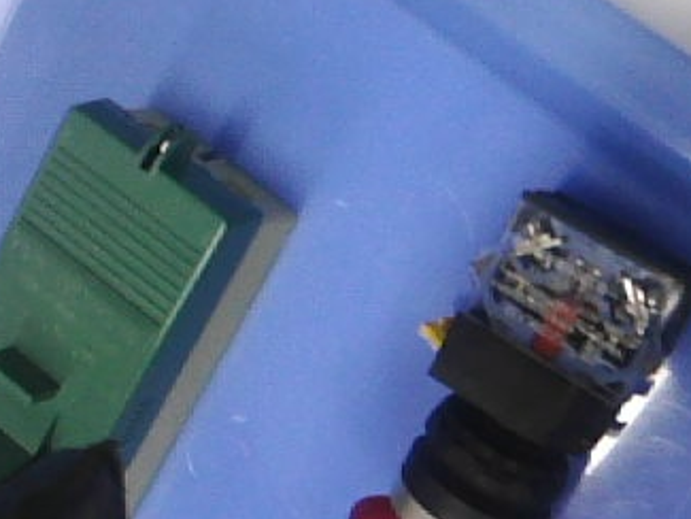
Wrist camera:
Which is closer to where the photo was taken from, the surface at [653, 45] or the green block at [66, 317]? The surface at [653, 45]
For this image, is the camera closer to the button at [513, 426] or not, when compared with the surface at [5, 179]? Yes
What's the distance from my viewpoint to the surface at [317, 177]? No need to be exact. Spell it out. Two hundred twenty-six millimetres
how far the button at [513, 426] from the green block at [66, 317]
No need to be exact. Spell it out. Ninety-six millimetres
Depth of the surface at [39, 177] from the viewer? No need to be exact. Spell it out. Two hundred nineteen millimetres
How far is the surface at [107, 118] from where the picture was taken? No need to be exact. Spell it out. Two hundred fifteen millimetres
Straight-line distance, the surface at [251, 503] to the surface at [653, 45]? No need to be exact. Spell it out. One hundred thirty-eight millimetres
